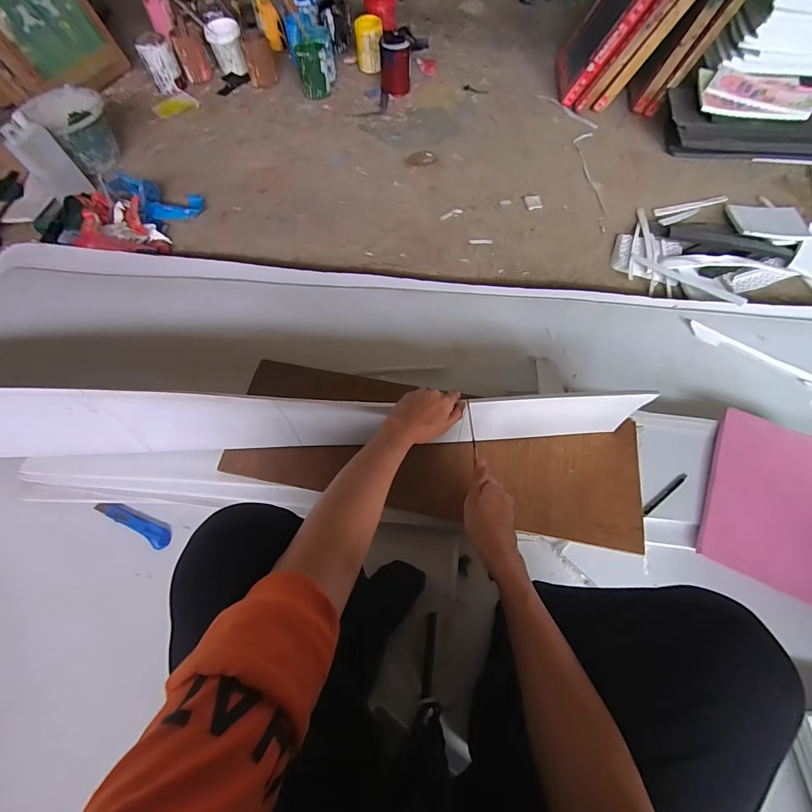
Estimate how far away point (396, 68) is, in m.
1.306
